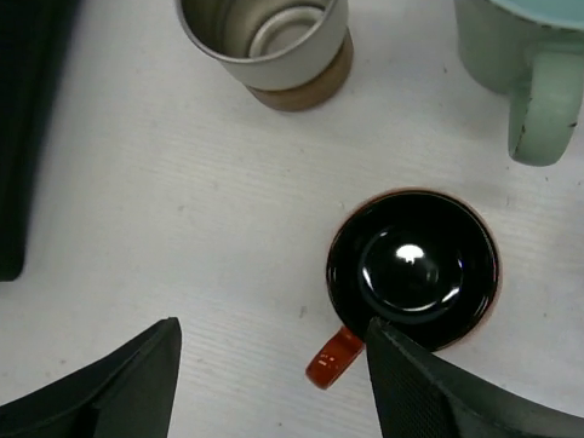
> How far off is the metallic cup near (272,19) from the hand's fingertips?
20.6 cm
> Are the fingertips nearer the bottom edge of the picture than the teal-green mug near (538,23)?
yes
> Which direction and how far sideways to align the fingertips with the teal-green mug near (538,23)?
right 8.6 cm
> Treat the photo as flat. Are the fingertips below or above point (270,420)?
above
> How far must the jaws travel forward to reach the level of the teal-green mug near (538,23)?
7.4 cm
